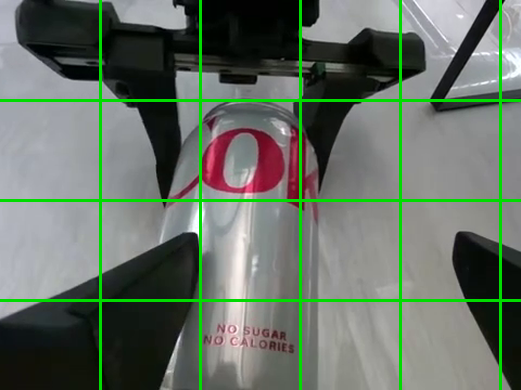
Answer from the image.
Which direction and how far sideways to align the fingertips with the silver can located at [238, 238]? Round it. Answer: left 3cm
